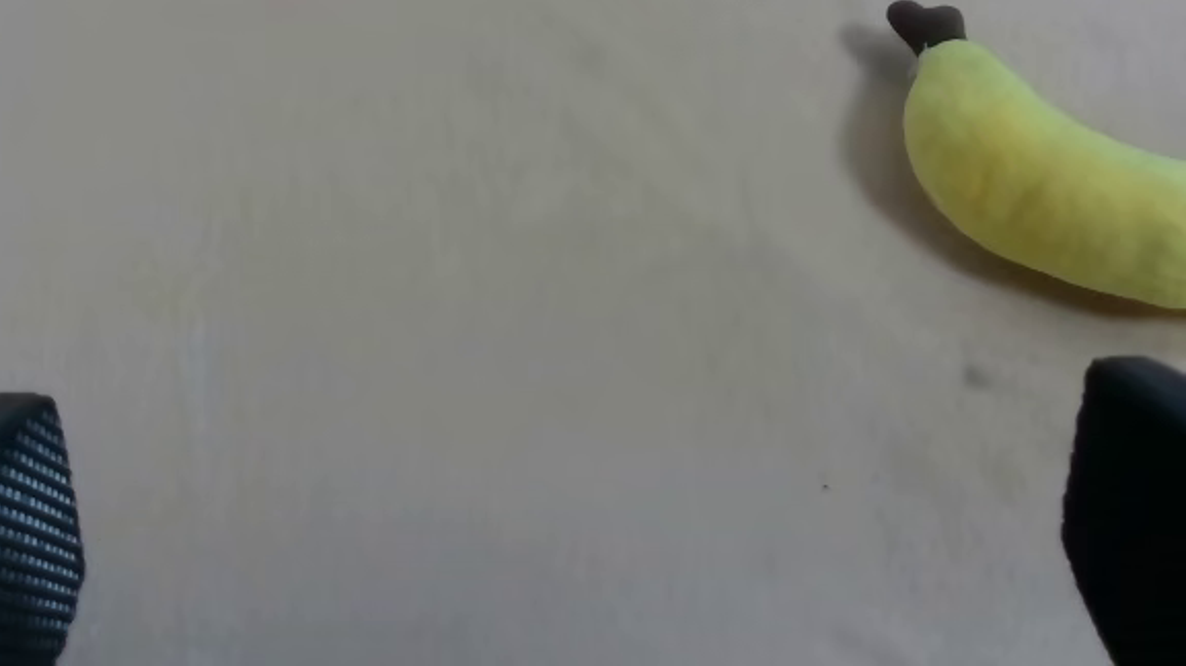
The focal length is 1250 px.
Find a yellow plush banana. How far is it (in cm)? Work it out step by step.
Position in the image: (1032, 173)
Endpoints: (978, 245), (1066, 113)
Apparent size = √((1066 - 978)² + (245 - 113)²) = 159 px
True size ≈ 5.0 cm
Depth = focal length · true size / apparent size = 1250 · 5.0 / 159 = 39.3 cm
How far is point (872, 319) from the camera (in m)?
0.409
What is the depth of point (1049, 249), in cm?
39.9
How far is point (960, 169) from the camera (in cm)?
40.8
